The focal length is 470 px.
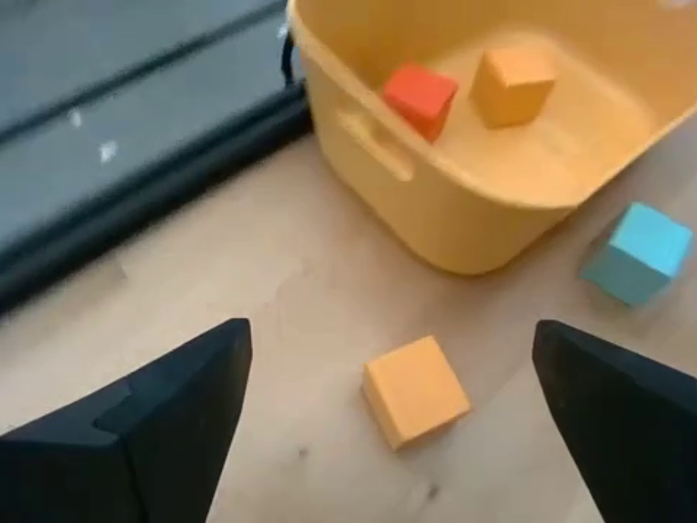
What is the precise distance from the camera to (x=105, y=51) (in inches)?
62.22

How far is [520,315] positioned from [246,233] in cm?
13.4

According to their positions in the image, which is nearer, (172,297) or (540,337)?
(540,337)

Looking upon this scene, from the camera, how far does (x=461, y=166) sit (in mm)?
251

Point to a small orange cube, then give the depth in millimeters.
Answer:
(417, 391), 165 millimeters

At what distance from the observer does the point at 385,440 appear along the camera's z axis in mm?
184

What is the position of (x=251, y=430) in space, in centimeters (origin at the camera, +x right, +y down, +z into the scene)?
(-3.8, 6.6, 18.3)

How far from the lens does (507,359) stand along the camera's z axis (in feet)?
0.667

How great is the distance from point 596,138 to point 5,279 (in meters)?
0.300

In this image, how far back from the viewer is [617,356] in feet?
0.274

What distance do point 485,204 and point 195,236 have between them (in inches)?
5.44

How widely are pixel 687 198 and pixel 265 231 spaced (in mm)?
227

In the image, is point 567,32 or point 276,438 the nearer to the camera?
point 276,438

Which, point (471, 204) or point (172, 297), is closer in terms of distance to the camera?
point (471, 204)

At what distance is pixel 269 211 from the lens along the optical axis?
23.3cm

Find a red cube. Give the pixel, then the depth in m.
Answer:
(421,99), 0.232 m

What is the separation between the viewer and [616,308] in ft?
0.715

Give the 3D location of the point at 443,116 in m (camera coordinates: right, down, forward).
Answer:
(0.049, -0.075, 0.243)

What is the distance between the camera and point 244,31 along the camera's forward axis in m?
1.722
